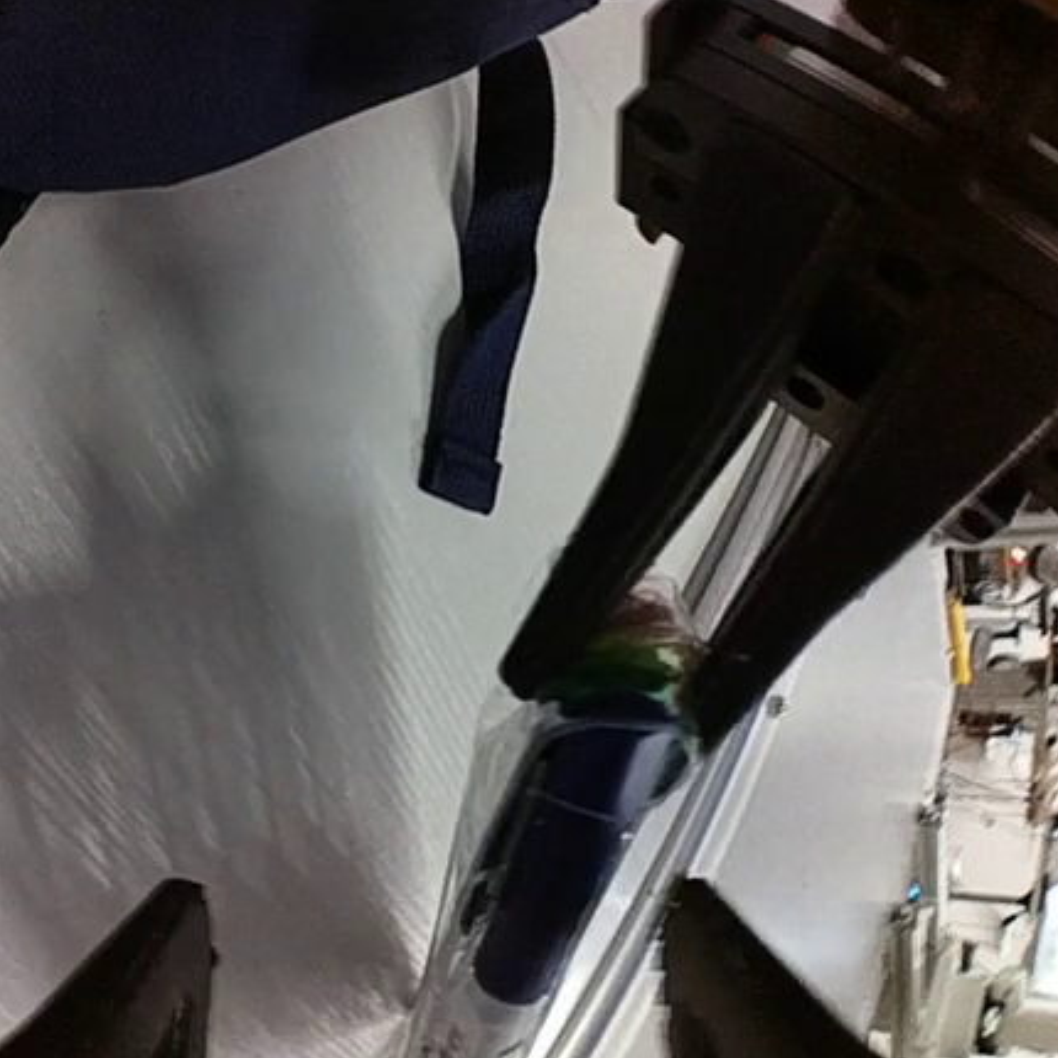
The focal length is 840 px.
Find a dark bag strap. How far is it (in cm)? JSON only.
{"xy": [513, 156], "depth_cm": 23.5}
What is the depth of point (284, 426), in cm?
18.4
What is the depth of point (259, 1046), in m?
0.161
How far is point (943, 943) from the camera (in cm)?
74.4
